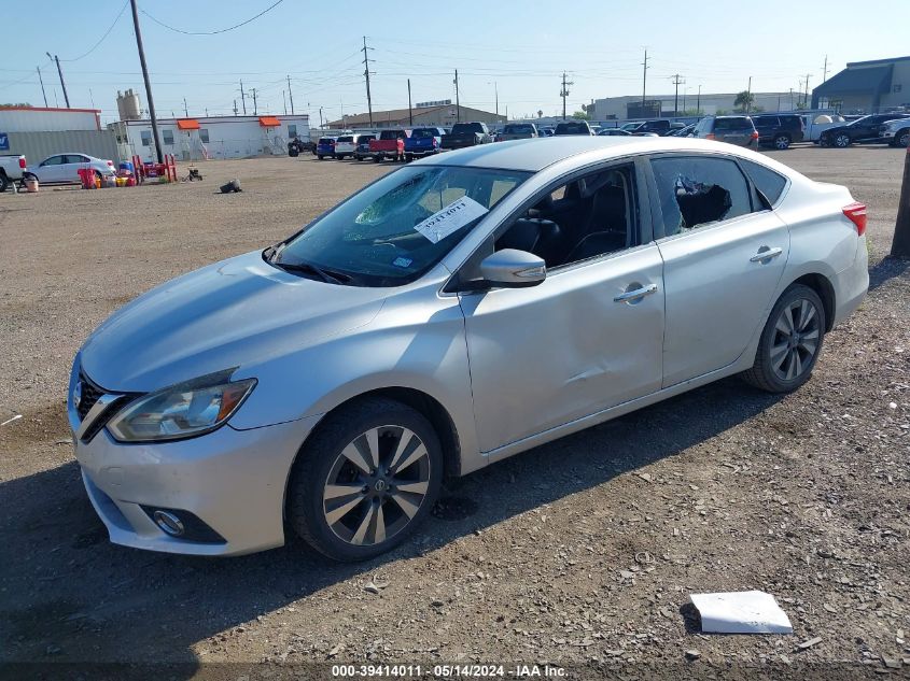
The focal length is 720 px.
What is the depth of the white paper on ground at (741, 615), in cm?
274.2
